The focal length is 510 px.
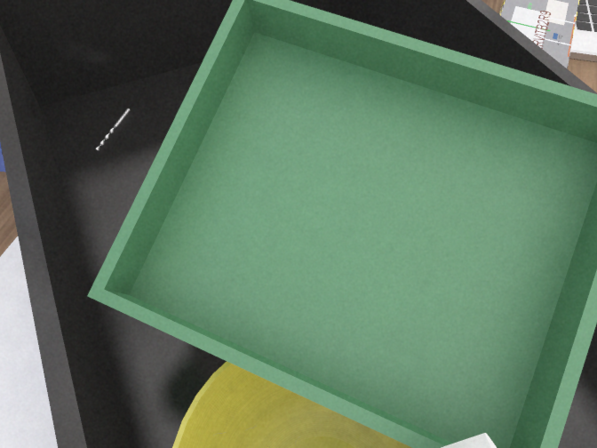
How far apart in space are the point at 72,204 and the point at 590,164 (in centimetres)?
40.0

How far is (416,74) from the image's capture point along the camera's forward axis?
1.030ft

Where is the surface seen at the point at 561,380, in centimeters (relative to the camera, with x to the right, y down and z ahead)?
(12.5, 7.4, 24.9)

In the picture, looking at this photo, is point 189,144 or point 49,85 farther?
point 49,85

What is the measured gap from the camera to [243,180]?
0.318 m

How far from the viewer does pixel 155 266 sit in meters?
0.309

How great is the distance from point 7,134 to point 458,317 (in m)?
0.312

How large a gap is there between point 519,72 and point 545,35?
0.250 metres

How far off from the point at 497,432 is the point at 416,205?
0.131 meters

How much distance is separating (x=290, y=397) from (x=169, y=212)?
0.147 metres

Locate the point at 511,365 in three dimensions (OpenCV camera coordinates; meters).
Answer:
(0.116, 0.077, 0.284)

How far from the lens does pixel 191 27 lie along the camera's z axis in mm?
532

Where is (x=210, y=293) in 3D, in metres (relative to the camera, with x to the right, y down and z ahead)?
(-0.053, 0.042, 0.303)

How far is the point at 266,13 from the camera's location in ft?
1.033

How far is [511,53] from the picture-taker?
422mm

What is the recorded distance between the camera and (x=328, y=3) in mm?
590

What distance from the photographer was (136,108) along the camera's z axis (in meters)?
0.524

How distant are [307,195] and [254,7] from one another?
0.121 metres

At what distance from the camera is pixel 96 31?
0.489 m
